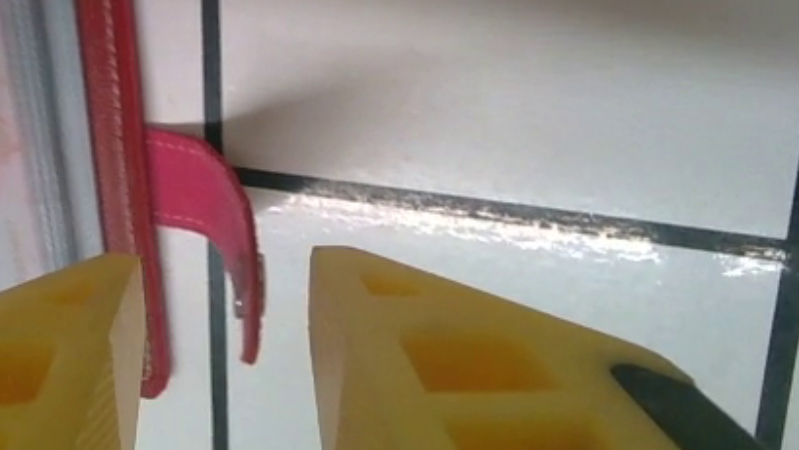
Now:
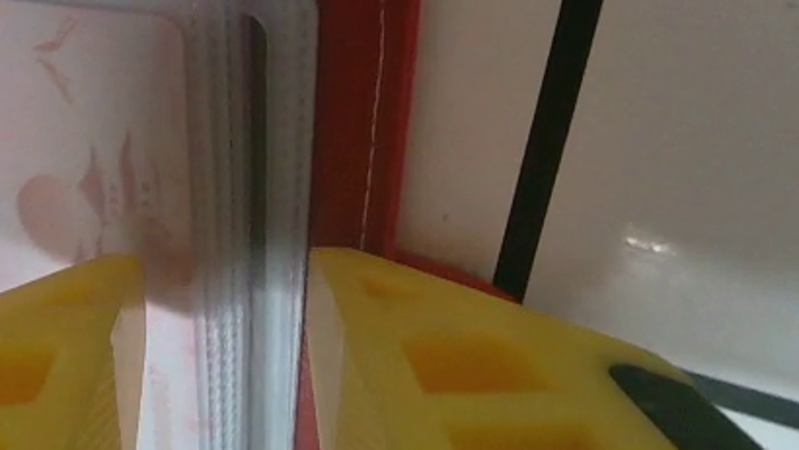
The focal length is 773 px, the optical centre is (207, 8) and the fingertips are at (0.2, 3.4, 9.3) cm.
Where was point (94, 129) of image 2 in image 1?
out of view
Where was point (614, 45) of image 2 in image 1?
out of view
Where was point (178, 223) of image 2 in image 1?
[7, 109]
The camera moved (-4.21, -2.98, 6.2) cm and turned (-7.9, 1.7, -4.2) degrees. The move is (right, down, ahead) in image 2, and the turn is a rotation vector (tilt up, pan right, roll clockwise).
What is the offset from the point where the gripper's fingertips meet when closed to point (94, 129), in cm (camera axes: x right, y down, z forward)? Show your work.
In image 1: out of view, so can't triangulate
Depth by eye ≈ 9.4 cm
Right of the camera = (x − centre x) × depth / focal length = (94 − 207) × 9.4 / 773 = -1.4 cm
Down from the camera = (y − centre y) × depth / focal length = (129 − 8) × 9.4 / 773 = 1.5 cm
Offset = (right, down, depth) − fingertips = (-1.4, 1.5, 9.4) − (0.2, 3.4, 9.3) = (-1.6, -1.9, 0.1) cm
Would the fingertips close on that exact spot? maybe
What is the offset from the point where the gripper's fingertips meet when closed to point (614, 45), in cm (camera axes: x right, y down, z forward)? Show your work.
In image 1: out of view, so can't triangulate
Depth by eye ≈ 8.1 cm
Right of the camera = (x − centre x) × depth / focal length = (614 − 207) × 8.1 / 773 = 4.3 cm
Down from the camera = (y − centre y) × depth / focal length = (45 − 8) × 8.1 / 773 = 0.4 cm
Offset = (right, down, depth) − fingertips = (4.3, 0.4, 8.1) − (0.2, 3.4, 9.3) = (4.1, -3.0, -1.2) cm
Would the fingertips close on that exact spot? no
